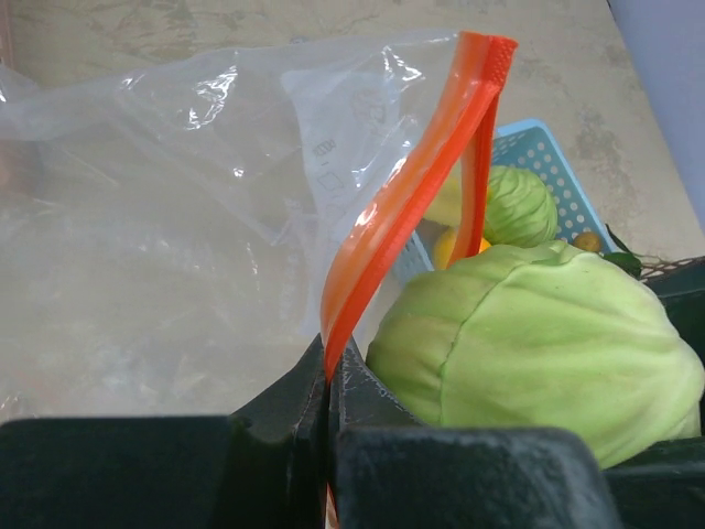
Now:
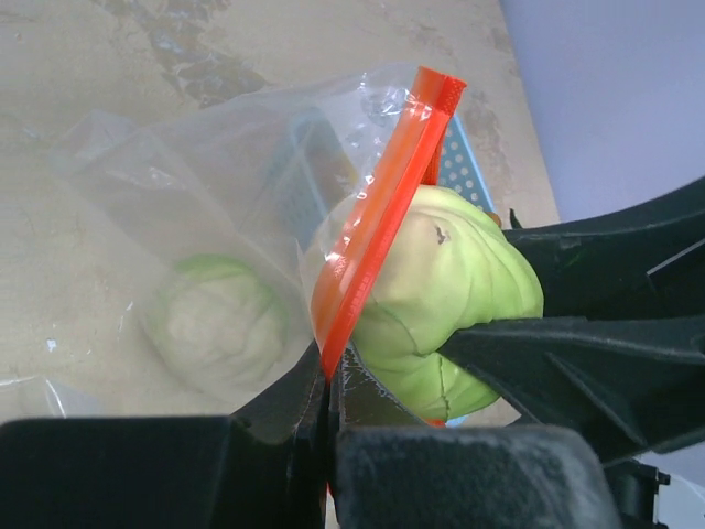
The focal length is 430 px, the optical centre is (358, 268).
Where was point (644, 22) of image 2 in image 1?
out of view
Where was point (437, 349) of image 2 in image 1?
moved
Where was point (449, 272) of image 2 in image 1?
moved
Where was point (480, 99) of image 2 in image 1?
[595, 121]
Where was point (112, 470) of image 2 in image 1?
on the gripper
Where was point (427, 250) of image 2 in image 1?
moved
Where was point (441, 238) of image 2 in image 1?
moved
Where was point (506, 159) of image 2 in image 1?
[629, 179]
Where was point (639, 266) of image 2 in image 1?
out of view
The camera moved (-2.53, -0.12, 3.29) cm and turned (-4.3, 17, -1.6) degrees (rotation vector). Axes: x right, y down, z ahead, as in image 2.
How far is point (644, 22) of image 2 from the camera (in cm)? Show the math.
In image 1: out of view, so can't triangulate
Estimated depth ≈ 60.2 cm
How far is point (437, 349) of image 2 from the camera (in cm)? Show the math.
In image 1: it moved, so can't triangulate
Estimated depth ≈ 14.5 cm
